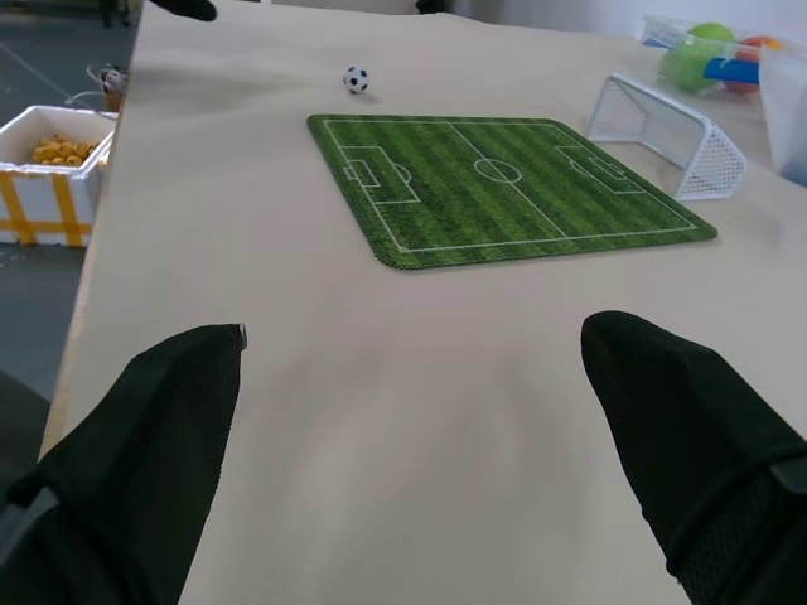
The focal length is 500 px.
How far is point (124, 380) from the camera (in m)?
0.071
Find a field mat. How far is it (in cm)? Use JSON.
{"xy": [506, 184], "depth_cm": 33.0}
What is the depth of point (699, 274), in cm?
27.2
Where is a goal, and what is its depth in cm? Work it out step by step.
Location: (667, 136)
Endpoints: (600, 95), (736, 188)
Apparent size = sqrt((736 - 600)**2 + (188 - 95)**2) = 165 px
Physical size ~ 12.8 cm
Depth = focal length * physical size / apparent size = 500 * 12.8 / 165 = 38.8 cm
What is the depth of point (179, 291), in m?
0.211
